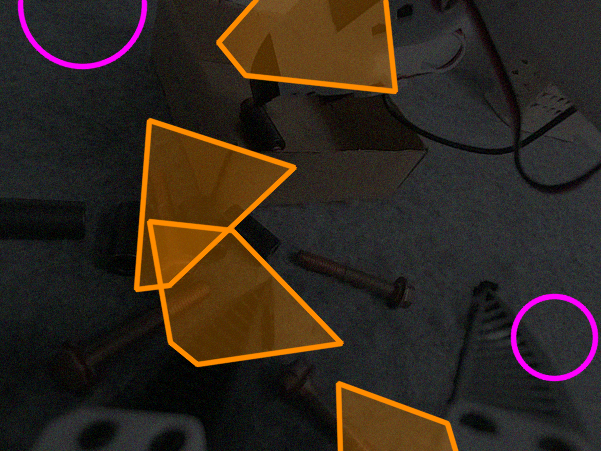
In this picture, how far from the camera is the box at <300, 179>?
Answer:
Around 25.8 centimeters.
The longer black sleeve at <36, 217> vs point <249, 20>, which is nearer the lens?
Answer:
the longer black sleeve at <36, 217>
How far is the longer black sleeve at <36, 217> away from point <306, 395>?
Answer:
14.4 centimeters
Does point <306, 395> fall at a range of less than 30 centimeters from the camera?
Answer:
yes
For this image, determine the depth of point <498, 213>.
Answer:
It's about 38.6 centimeters away.
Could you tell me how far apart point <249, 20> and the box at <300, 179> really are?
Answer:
roughly 15.3 centimeters
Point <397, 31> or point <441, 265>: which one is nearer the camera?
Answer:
Point <397, 31>, it seems.
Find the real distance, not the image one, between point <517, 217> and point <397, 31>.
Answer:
Straight line: 27.9 centimeters.
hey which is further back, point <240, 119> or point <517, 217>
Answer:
Point <517, 217>, by depth.
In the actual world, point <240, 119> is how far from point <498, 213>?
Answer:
That's roughly 24.6 centimeters.
